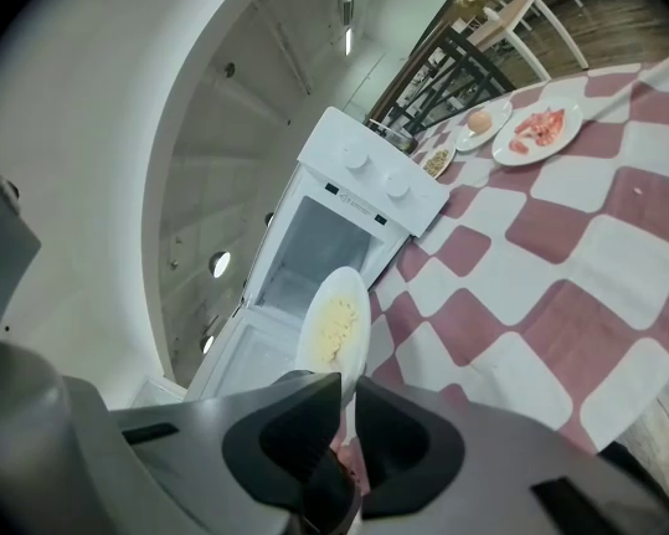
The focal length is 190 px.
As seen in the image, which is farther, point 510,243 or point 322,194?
point 322,194

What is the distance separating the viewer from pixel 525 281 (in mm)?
126

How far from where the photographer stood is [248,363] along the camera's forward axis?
32.0cm

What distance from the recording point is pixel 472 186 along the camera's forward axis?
0.831ft

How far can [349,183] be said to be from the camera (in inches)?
10.52

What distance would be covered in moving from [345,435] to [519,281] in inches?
12.13

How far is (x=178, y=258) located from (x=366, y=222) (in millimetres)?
3702

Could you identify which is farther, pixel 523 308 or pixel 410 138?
pixel 410 138

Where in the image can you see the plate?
[334, 319]

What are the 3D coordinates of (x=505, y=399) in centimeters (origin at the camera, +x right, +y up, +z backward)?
(13.4, -10.3, -9.5)

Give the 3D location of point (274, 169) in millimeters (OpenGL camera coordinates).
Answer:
(-1323, 2151, -3876)

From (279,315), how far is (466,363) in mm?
390

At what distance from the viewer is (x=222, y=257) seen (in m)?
2.864

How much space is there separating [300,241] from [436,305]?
1.497 ft

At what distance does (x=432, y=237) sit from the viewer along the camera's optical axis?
29.5 centimetres

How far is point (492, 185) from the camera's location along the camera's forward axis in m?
0.211

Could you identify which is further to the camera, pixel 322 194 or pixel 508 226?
pixel 322 194

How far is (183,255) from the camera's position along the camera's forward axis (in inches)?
113.92
